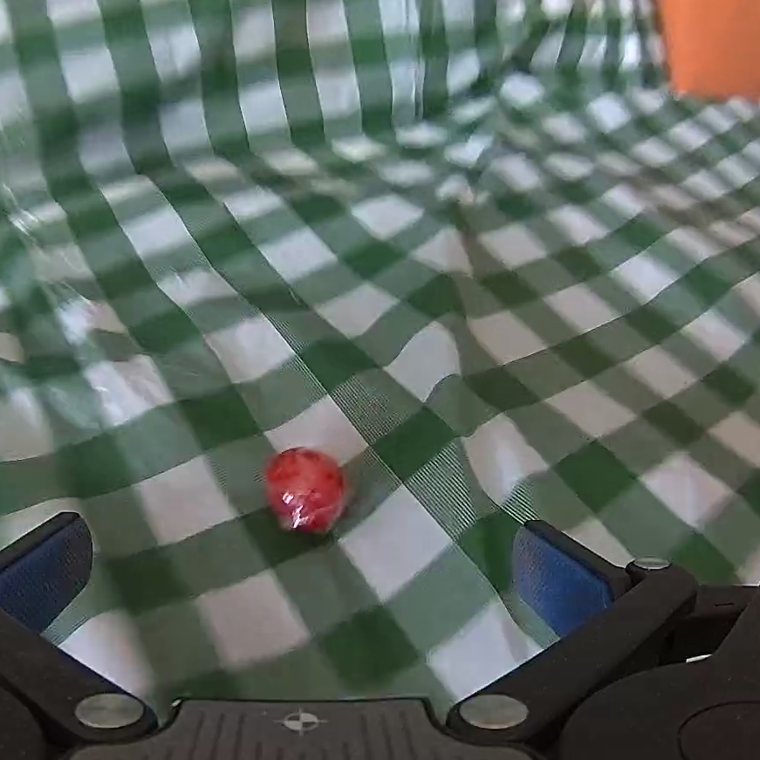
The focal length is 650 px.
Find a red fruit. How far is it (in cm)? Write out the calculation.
Position in the image: (307, 490)
Endpoints: (306, 448), (306, 530)
Size in the image = 530 - 448 = 82 px
Real size ~ 2.8 cm
Distance = focal length * real size / size in the image = 650 * 2.8 / 82 = 22.2 cm
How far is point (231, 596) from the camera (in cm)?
20.5
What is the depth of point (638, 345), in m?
0.29
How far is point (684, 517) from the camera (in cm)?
20.3
